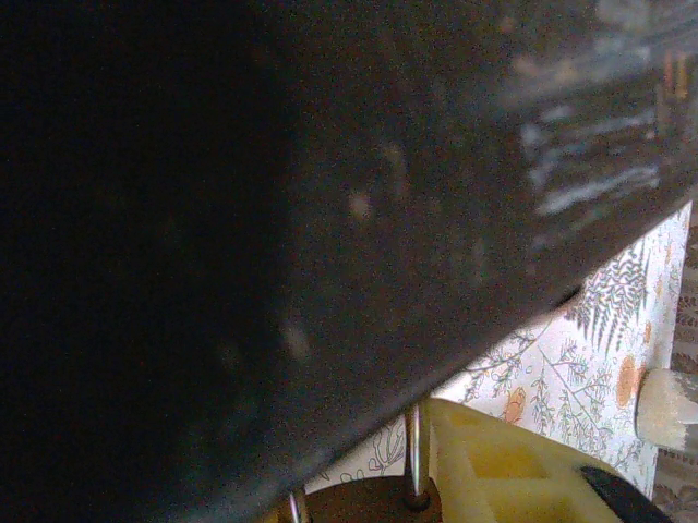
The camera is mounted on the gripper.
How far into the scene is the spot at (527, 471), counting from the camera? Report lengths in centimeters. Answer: 6.6 cm.
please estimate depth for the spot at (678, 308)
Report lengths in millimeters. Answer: 458 mm.
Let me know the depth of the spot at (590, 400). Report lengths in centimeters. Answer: 27.6 cm.
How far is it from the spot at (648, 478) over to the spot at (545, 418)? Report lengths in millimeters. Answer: 264 mm.
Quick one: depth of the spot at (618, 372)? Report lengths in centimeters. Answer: 31.1 cm.
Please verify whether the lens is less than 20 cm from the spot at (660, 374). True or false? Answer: False.
